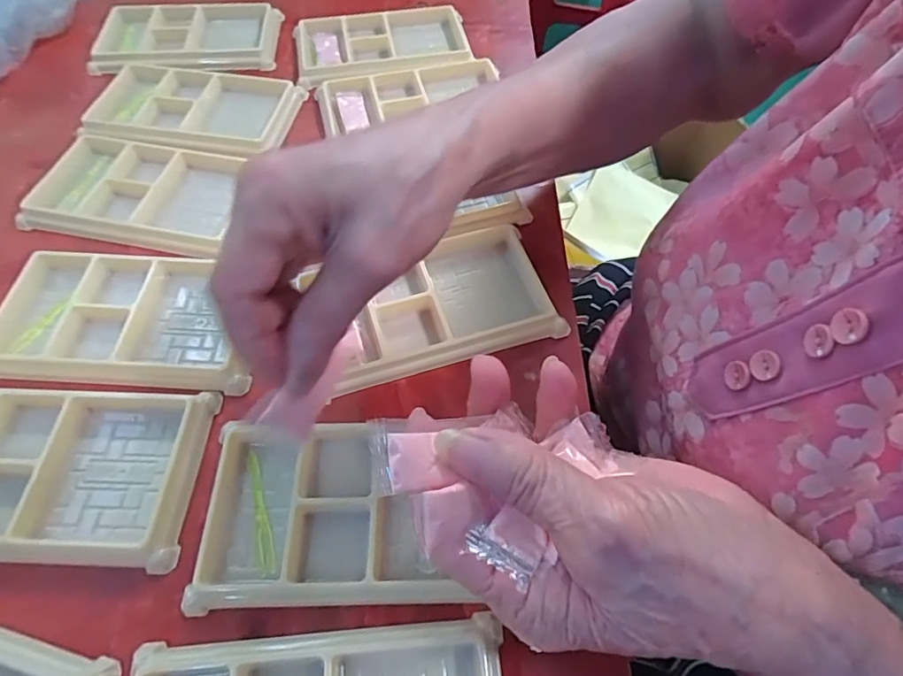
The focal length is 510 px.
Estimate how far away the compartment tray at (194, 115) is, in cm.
35.5
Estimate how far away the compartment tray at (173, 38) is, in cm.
39.9
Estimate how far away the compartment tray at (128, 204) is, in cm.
31.5
